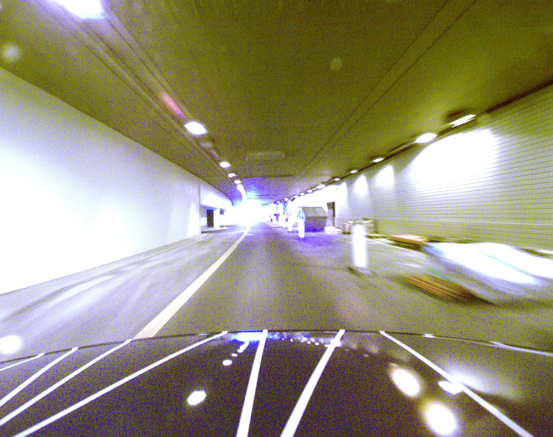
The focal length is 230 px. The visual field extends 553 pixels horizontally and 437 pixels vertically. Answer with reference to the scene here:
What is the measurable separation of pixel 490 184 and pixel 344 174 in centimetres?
1044

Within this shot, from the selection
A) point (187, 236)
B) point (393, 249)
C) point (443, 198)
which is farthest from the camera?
point (187, 236)

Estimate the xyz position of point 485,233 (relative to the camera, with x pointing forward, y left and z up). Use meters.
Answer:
(7.23, -6.31, -0.45)

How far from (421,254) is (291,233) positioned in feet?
33.1

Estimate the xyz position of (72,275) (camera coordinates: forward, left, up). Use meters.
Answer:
(5.59, 5.27, -1.45)

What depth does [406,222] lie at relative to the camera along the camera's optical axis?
11.2 meters

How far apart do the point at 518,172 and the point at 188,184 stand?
14605 millimetres

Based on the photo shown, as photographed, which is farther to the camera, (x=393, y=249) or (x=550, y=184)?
(x=393, y=249)

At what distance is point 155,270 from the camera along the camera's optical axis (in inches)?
276

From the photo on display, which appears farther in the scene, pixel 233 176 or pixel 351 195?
pixel 351 195

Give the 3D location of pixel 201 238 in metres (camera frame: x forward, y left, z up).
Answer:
(15.43, 5.26, -1.36)

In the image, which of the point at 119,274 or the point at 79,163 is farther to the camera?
the point at 119,274

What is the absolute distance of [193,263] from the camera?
803 centimetres

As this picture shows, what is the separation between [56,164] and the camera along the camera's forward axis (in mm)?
5151

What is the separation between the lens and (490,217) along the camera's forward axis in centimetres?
716

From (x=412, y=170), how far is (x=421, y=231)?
2.84 m

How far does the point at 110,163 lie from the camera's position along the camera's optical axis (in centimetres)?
707

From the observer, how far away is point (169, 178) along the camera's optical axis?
11.5 meters

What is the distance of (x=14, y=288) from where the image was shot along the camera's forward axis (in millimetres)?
4280

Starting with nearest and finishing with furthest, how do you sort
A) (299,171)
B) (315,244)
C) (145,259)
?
1. (145,259)
2. (315,244)
3. (299,171)

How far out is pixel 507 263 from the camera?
417 centimetres

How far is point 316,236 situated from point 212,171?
319 inches

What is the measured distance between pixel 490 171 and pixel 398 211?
4.99m
